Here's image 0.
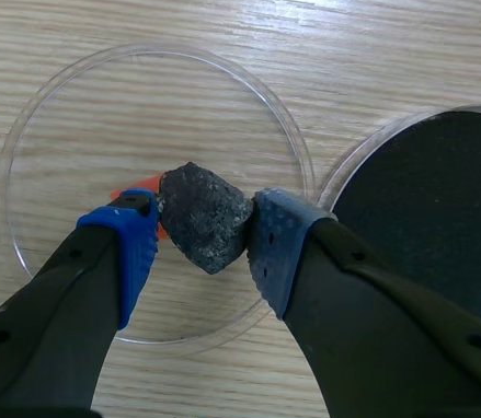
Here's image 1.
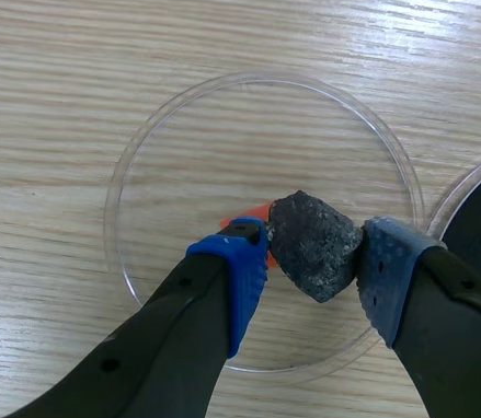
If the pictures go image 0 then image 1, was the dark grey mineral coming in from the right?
No
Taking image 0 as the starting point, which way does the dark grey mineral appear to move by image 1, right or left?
Right
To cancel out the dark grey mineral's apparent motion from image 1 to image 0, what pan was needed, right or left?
Left
